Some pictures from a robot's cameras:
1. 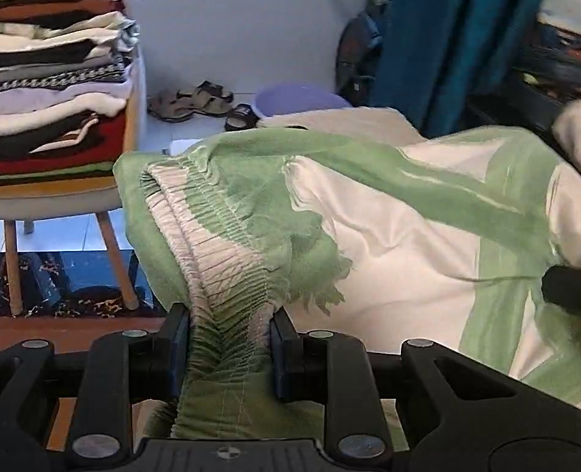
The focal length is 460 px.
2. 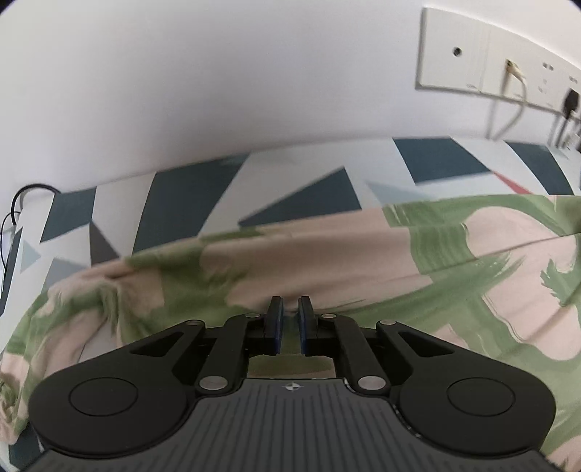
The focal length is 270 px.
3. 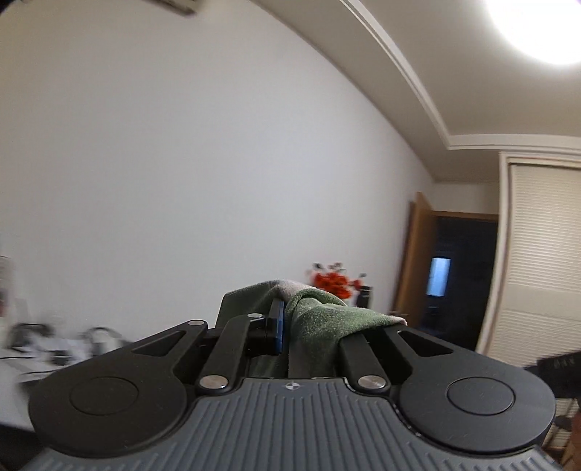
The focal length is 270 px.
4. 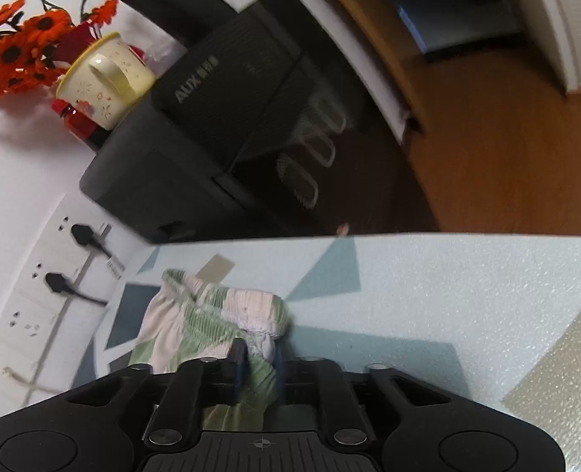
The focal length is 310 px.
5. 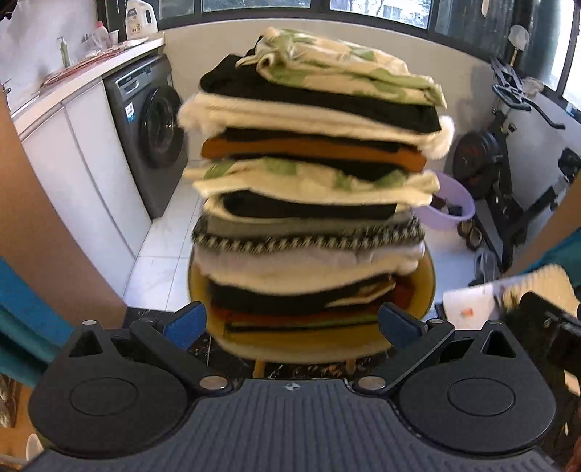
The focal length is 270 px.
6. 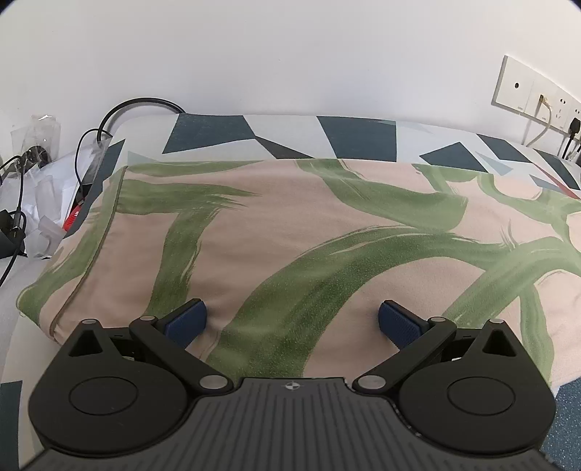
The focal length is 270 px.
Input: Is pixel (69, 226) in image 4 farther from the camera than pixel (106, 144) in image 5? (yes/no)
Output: no
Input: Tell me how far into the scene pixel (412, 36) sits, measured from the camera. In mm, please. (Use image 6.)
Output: 250
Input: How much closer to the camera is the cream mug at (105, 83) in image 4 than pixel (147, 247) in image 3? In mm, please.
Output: 585
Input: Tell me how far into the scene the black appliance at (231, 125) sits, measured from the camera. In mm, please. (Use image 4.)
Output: 246
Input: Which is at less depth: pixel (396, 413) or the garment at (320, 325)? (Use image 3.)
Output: pixel (396, 413)
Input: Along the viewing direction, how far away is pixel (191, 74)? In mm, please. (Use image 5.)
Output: 1341
